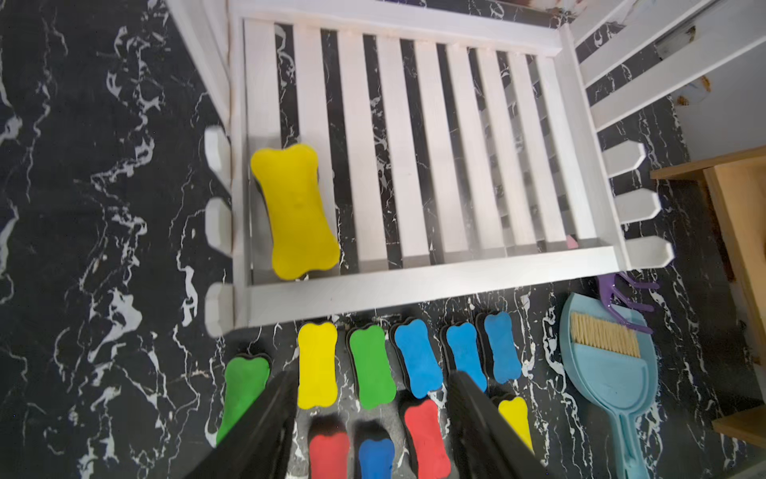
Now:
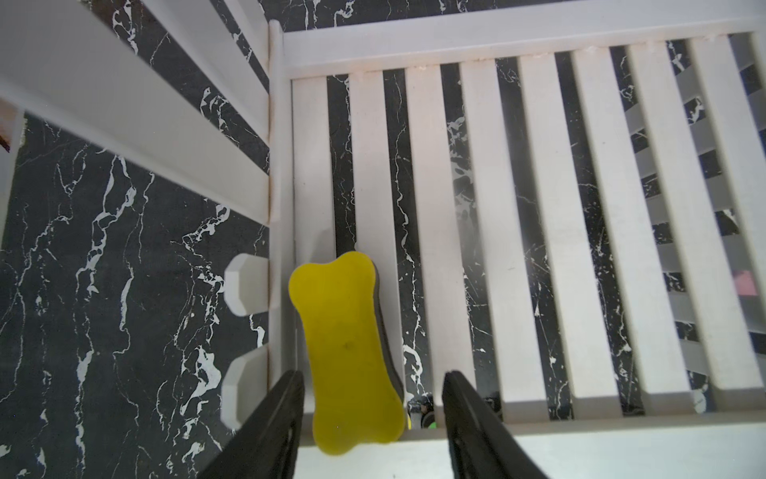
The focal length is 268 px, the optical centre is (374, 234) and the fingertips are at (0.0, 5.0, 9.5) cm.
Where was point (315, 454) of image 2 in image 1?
[273, 290]
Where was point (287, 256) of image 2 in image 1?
[245, 149]
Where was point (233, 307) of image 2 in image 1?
[212, 162]
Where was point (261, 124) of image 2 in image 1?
[223, 39]
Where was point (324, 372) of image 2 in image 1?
[281, 223]
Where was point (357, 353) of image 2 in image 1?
[304, 210]
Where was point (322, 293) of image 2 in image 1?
[278, 169]
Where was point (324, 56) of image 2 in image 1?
[273, 4]
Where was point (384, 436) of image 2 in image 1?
[326, 263]
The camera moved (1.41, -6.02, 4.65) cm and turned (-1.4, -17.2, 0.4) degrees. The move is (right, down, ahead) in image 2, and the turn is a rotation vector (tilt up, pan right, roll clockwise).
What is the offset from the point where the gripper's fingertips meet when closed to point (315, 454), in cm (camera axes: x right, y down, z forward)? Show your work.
In image 1: (273, 290)
Lens distortion: small
Without the rotation = (273, 290) rotated by (1.4, 17.2, -0.4) degrees = (358, 280)
Shift in y = 280 - 454 = -174 px
Pixels from centre = 280 - 234 = 46 px
Depth = (focal length × move down - pixels from centre × move ahead) / shift = (268 × (-6.02) - 46 × 4.65) / (-174) = (-1613.36 - 213.9) / (-174) = -1827.26 / (-174) = 10.5 cm
Right of the camera ≈ -2.3 cm
Down from the camera ≈ 8.1 cm
Offset = (right, down, depth) - fingertips = (-2.3, 8.1, 10.5) - (0.0, 5.0, 9.5) = (-2.3, 3.1, 1.0) cm
Between the fingers? no
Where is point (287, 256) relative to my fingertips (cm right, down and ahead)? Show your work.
In image 1: (245, 149)
Lens distortion: small, but non-square pixels can throw off triangulation
Estimated depth ≈ 12.6 cm
Right of the camera = (x - centre x) × depth / focal length = (287 - 374) × 12.6 / 268 = -4.1 cm
Down from the camera = (y - centre y) × depth / focal length = (256 - 234) × 12.6 / 268 = 1.0 cm
Offset = (right, down, depth) - fingertips = (-4.1, 1.0, 12.6) - (0.0, 5.0, 9.5) = (-4.1, -4.0, 3.1) cm
Between the fingers? no
